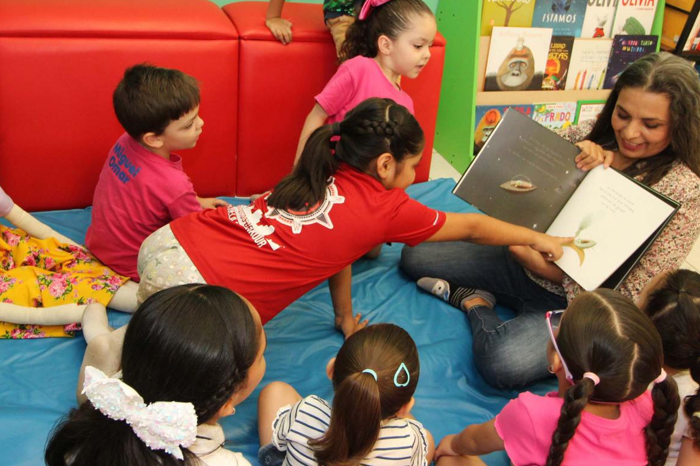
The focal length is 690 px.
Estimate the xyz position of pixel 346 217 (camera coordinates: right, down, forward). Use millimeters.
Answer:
(-11, -37, 1636)

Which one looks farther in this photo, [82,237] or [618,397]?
[82,237]

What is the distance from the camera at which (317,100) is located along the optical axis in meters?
2.19

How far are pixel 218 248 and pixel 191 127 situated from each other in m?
0.44

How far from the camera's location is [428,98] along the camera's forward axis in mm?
2806

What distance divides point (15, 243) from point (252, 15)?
46.0 inches

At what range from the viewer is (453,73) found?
315 centimetres

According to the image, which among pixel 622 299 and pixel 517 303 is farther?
pixel 517 303

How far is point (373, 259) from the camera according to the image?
7.98 ft

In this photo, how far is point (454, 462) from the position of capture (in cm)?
160

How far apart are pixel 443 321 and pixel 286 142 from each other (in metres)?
0.93

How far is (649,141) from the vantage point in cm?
192

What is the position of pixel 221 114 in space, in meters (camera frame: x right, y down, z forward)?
(-0.47, -0.43, 2.46)

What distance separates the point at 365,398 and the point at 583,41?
9.16 ft

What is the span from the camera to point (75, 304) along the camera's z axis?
1.84 meters

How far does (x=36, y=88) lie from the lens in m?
2.15

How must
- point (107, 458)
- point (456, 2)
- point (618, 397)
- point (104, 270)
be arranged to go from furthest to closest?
point (456, 2), point (104, 270), point (618, 397), point (107, 458)

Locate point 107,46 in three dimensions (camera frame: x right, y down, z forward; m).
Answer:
(-0.79, -0.61, 2.18)

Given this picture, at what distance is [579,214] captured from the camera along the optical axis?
199cm

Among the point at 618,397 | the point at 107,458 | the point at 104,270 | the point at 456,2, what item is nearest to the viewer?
the point at 107,458

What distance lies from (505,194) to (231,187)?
1.06 metres

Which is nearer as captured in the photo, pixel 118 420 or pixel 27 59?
pixel 118 420

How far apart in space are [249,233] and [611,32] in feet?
8.49
